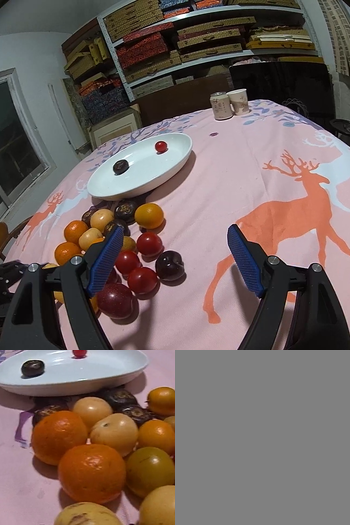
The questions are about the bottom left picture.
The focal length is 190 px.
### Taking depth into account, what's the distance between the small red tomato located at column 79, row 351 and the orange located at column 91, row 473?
32.4 centimeters

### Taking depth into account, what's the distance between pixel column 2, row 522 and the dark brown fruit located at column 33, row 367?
25.8 centimeters

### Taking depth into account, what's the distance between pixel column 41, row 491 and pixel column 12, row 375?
25.4 centimeters

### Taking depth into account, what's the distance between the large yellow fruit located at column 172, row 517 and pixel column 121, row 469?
4.8 centimeters

